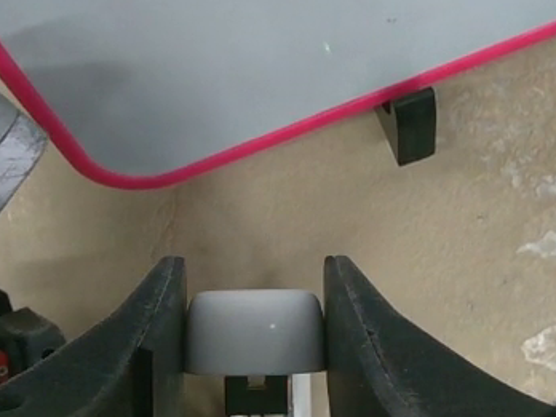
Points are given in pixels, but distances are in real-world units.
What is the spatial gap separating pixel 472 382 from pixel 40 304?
207 millimetres

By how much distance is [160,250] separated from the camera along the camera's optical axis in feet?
0.831

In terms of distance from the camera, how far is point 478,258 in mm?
252

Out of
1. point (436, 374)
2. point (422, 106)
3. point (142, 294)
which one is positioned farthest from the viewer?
point (422, 106)

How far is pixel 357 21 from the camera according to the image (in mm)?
189

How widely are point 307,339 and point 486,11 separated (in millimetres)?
117

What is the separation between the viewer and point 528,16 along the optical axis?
0.678 ft

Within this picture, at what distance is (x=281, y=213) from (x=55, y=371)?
0.555 ft

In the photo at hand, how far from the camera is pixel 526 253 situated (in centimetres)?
25.1

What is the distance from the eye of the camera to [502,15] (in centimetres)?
20.2

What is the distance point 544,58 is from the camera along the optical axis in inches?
9.61

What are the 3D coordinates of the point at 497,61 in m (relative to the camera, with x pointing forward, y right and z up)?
(0.244, 0.077, 0.052)

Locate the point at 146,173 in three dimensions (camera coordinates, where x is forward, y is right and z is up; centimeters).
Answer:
(21.4, -4.1, 1.1)

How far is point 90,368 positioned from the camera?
0.282 feet

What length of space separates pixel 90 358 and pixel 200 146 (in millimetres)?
127

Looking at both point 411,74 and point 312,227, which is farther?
point 312,227

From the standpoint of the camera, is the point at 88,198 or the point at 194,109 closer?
the point at 194,109

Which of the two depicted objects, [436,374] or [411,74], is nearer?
[436,374]

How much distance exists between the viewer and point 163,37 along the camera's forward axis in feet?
0.573

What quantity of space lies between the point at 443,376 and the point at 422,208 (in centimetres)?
17.0

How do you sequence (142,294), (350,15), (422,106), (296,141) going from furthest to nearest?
(296,141) > (422,106) > (350,15) > (142,294)

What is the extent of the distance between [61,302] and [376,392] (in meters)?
0.196

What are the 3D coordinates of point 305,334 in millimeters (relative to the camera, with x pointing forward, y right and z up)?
(136, 5, -25)
